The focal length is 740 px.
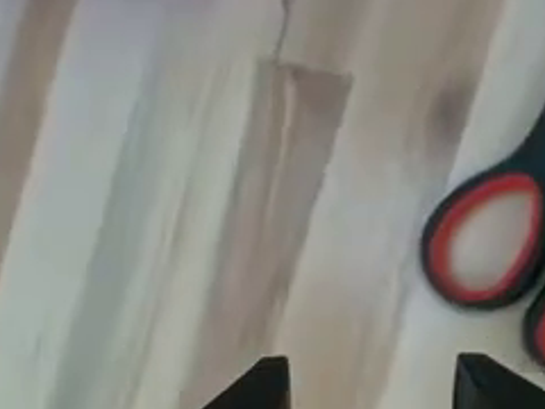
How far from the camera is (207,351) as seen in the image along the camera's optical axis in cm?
27.5

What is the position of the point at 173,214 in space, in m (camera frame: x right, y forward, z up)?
(-0.038, 0.289, -0.005)

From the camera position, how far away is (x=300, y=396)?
258 millimetres

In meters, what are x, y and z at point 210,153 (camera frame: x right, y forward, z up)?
(-0.023, 0.285, 0.019)

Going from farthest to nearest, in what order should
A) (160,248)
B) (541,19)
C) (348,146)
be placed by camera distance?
(160,248) → (348,146) → (541,19)

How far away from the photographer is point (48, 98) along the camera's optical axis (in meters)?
0.32

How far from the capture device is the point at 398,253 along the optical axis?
25.0cm

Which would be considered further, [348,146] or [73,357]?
[73,357]

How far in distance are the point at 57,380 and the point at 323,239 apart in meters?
0.13

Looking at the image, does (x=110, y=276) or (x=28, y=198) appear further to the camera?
(x=28, y=198)

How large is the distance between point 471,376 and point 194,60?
0.22 m

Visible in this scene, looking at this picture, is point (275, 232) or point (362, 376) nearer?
point (362, 376)

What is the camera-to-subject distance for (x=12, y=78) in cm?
33.0

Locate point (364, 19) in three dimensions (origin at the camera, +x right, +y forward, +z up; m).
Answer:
(0.033, 0.266, 0.065)

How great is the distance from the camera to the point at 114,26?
12.23 inches

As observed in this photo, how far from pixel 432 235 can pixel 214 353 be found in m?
0.09

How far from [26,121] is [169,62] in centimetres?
7.3

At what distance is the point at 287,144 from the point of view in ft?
0.89

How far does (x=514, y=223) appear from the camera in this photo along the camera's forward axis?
0.766ft

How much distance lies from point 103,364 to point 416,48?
0.17 meters

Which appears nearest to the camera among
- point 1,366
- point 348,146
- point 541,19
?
point 541,19

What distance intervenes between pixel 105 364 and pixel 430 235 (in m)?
0.14

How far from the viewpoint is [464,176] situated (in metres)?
0.24
